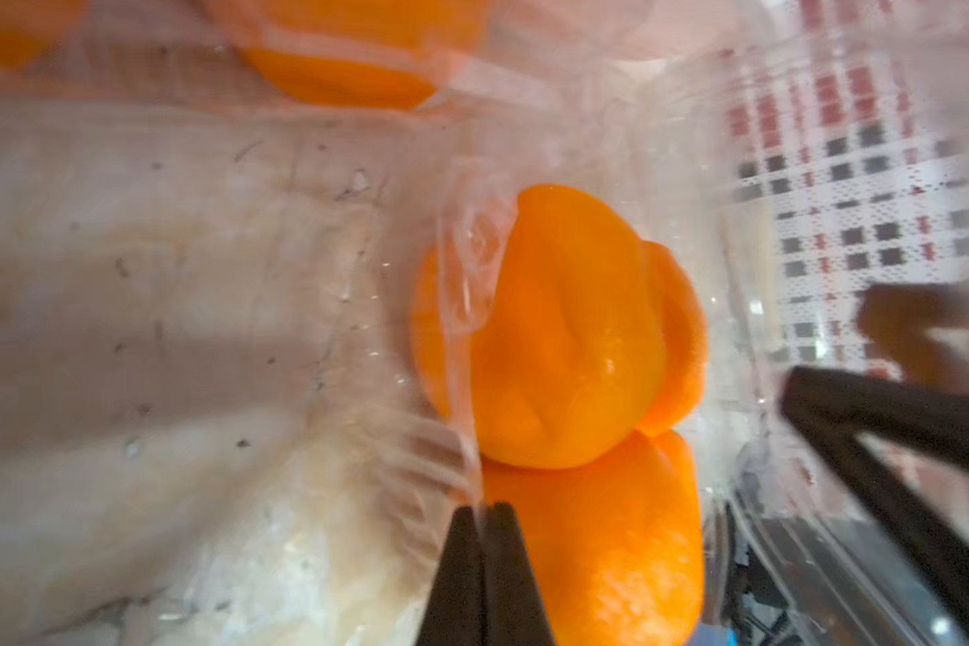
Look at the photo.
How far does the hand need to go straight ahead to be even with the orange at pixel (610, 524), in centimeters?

1.5 centimeters.

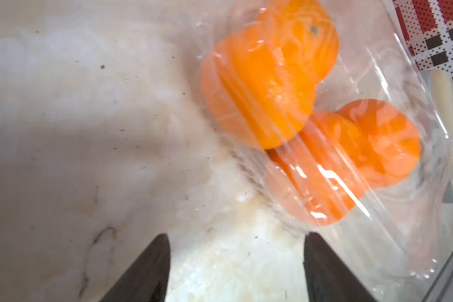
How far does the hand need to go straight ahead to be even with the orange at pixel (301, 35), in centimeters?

8.3 centimeters.

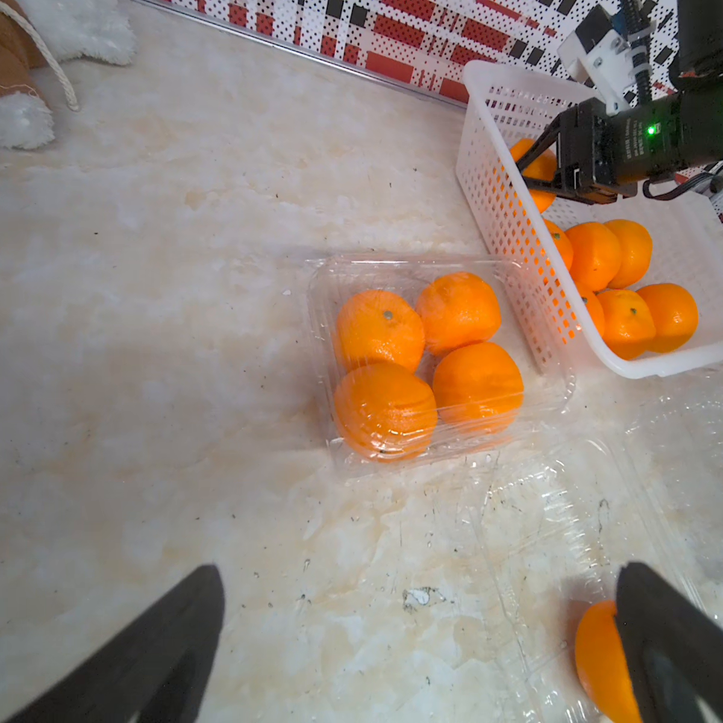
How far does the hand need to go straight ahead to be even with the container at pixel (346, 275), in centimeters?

30.8 centimeters.

